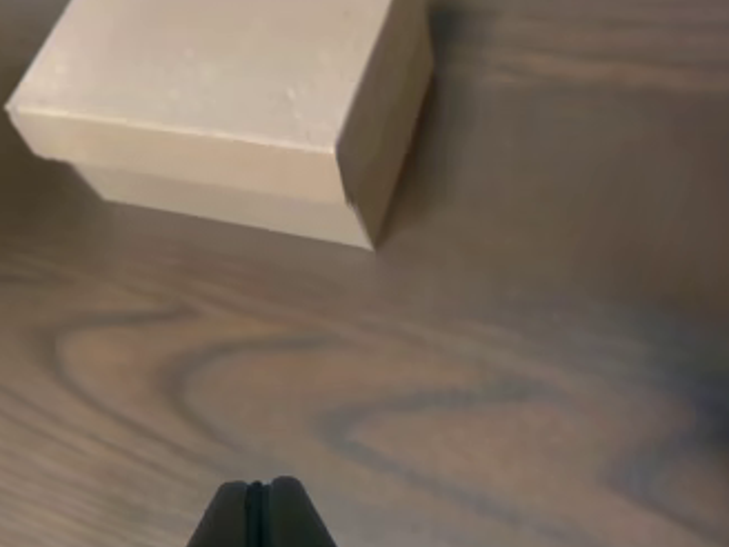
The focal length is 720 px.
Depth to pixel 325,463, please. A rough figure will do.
Approx. 37 cm
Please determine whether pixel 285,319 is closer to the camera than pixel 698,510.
Nope
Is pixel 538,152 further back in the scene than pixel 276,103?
Yep
